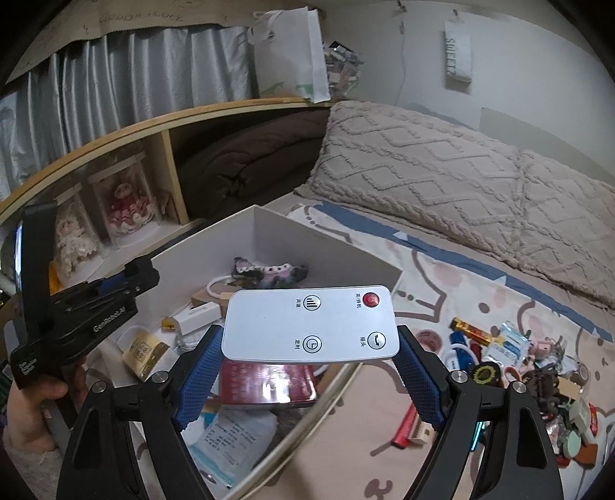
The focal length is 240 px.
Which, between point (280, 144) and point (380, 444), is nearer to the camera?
point (380, 444)

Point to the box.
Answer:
[569, 388]

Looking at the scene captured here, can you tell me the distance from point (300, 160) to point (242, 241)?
0.398 meters

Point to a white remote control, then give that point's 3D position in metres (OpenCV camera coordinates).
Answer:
(311, 327), at (0.001, 0.029, 0.108)

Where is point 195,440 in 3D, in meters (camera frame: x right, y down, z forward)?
(-0.127, 0.195, 0.188)

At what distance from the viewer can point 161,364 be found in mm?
200

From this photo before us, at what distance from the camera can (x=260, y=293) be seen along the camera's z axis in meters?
0.121

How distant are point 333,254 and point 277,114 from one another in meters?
0.607

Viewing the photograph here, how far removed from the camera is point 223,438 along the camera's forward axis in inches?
6.84

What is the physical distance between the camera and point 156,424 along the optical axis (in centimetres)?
4.8

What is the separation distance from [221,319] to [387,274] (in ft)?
0.737

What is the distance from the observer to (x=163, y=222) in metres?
0.554

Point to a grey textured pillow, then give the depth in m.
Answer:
[442,169], 0.538 m

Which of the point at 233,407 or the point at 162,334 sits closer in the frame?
the point at 233,407

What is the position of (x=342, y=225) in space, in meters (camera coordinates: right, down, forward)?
(0.074, -0.089, 0.525)

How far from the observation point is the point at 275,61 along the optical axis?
59.7cm

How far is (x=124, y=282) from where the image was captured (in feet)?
0.531

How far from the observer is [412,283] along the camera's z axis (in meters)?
0.408

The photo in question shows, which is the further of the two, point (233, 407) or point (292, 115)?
point (292, 115)

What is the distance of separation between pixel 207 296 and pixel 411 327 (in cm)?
31.2
